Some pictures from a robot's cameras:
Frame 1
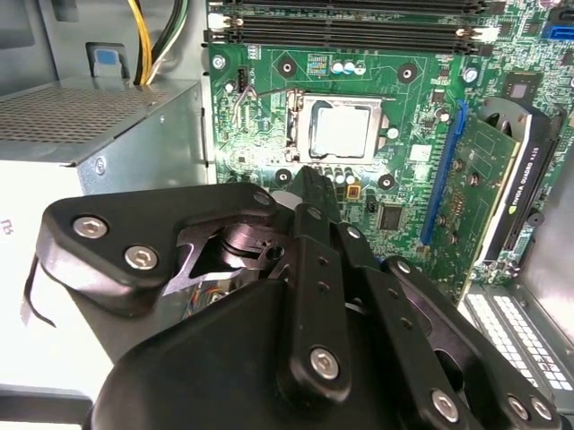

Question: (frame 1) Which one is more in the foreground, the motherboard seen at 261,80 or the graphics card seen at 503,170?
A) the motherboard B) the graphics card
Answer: B

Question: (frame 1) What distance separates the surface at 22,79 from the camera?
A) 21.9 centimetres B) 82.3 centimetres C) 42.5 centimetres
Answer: A

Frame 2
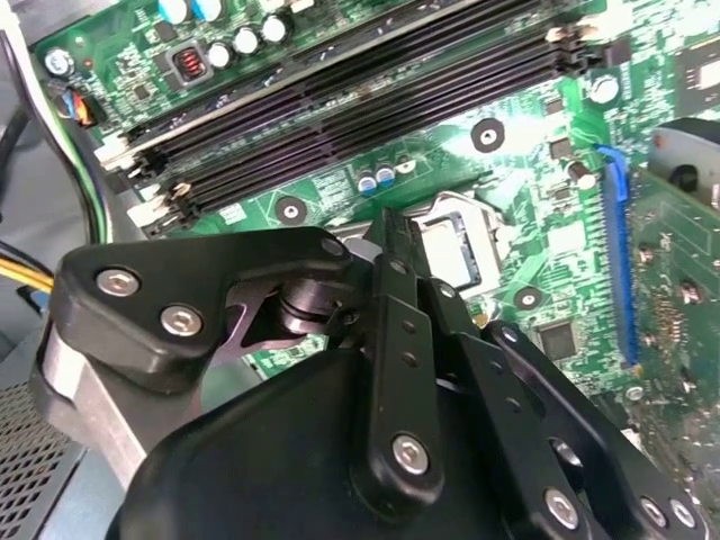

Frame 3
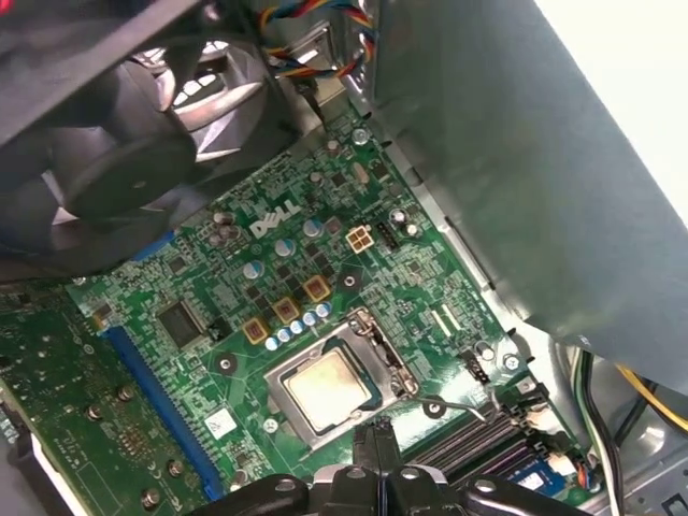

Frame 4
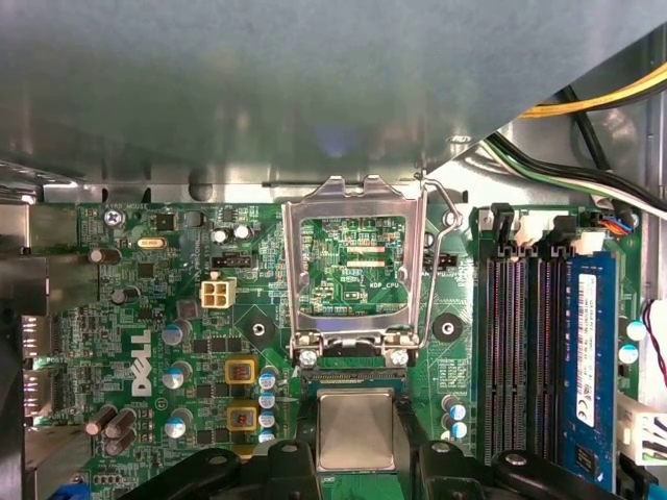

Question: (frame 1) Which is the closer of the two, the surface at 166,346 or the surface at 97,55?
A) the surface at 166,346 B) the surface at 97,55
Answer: A

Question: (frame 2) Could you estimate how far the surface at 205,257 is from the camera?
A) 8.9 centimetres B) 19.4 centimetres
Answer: A

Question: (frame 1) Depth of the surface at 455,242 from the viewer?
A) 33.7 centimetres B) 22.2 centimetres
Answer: B

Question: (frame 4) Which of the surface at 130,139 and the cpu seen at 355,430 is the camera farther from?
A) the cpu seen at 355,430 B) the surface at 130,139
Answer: A

